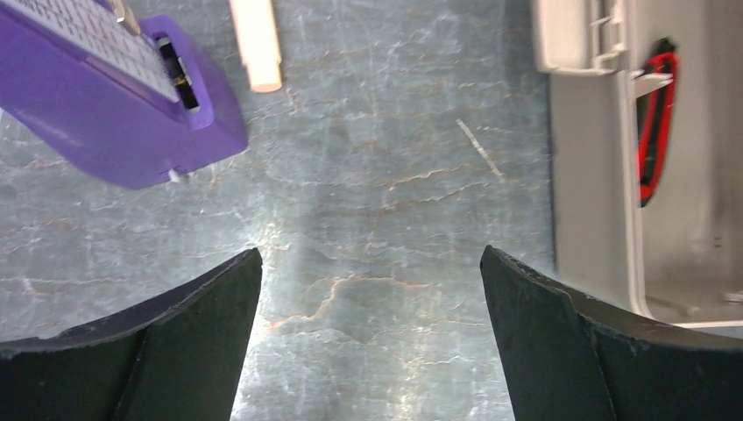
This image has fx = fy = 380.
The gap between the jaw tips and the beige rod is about 24 cm.
